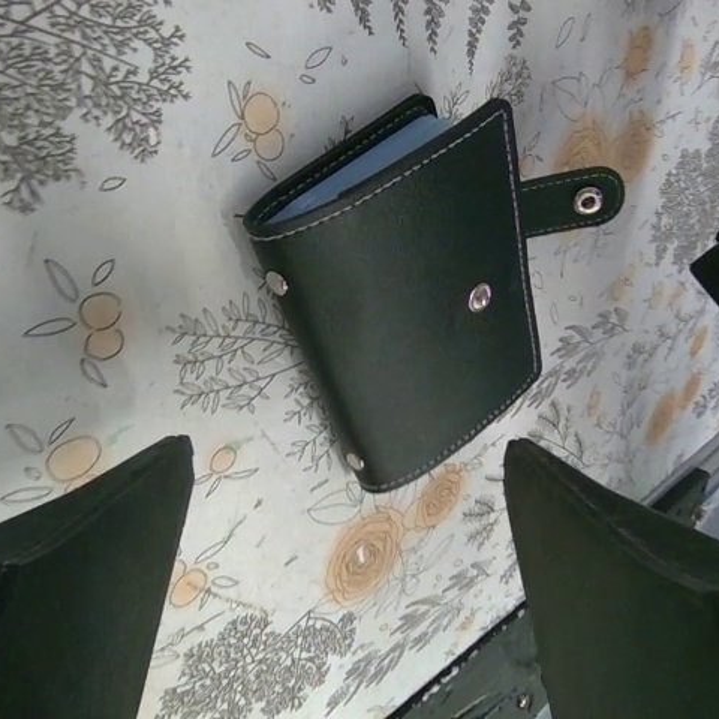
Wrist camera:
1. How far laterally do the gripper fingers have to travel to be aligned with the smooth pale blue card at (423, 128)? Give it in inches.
From here, 0.8in to the right.
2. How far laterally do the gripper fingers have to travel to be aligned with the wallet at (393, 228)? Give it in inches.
From here, 0.4in to the right.
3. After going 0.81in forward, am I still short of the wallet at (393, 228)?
Yes.
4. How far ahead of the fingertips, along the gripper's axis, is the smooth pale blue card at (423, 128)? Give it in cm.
About 7.9cm, forward only.
